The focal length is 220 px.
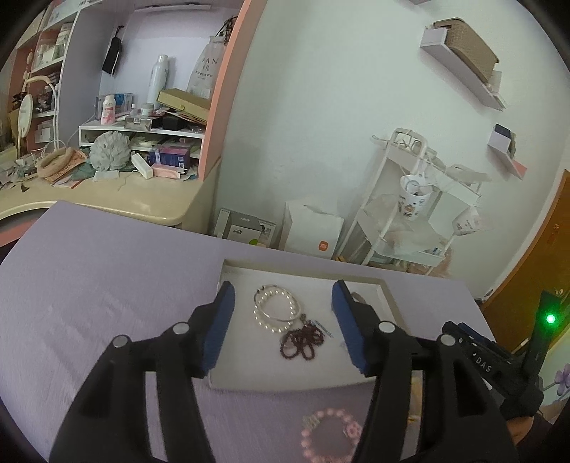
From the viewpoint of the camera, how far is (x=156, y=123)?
0.461 m

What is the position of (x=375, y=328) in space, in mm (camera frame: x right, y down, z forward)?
(36, 38, 75)

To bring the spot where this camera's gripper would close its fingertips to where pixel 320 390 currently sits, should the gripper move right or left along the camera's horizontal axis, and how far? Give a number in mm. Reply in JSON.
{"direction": "right", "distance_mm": 45}

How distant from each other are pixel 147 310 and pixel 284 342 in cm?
18.2

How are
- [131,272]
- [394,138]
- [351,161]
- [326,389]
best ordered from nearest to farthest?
[326,389] < [131,272] < [394,138] < [351,161]

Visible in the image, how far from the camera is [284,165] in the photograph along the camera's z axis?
791 mm

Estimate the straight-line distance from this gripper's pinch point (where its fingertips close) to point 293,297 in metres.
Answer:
0.197

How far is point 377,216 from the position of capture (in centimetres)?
71.6

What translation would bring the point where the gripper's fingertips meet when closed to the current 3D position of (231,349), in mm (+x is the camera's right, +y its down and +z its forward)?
(-62, 103, 96)

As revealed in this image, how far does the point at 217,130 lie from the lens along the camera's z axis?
0.545m

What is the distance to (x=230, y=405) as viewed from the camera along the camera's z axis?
0.172 metres

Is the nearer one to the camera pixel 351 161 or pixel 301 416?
pixel 301 416

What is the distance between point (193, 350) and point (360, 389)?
26.1 centimetres

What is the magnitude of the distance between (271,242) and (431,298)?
2.264 feet

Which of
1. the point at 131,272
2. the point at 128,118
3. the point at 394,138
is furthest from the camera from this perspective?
the point at 394,138

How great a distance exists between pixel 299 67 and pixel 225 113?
0.970 ft

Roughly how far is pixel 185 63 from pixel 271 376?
85.1cm

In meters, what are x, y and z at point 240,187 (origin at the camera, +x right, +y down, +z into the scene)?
(-0.170, -0.177, 0.830)

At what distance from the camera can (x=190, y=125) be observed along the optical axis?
0.518 m

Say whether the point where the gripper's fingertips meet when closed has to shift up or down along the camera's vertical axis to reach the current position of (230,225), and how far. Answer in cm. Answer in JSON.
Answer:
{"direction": "up", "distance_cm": 5.5}

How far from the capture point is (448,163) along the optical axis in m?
0.783

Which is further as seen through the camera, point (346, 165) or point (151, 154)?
point (346, 165)

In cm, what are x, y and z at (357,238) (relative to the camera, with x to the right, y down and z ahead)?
(30.8, 2.5, 88.6)

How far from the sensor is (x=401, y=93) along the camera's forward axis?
0.616 m

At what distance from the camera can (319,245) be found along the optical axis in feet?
2.888

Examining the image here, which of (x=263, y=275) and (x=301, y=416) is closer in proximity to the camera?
(x=301, y=416)

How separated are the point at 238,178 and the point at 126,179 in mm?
435
